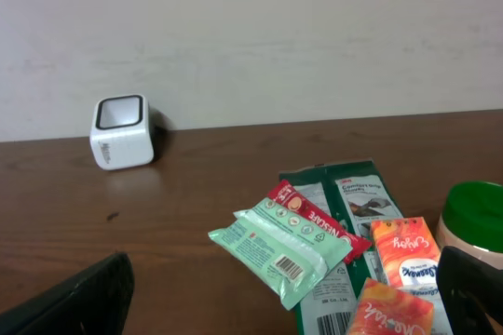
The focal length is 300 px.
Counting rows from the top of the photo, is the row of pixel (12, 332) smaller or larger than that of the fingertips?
Larger.

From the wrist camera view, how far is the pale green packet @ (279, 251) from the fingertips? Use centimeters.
Approx. 20.1 cm.

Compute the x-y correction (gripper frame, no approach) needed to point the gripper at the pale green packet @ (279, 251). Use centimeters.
Left by 0.1 cm / down by 12.4 cm.

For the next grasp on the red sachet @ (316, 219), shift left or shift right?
Right.

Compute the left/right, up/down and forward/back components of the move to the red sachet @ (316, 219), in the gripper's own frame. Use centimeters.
Right by 3.9 cm / down by 12.1 cm / forward by 20.9 cm.

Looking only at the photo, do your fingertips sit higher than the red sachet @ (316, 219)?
No.

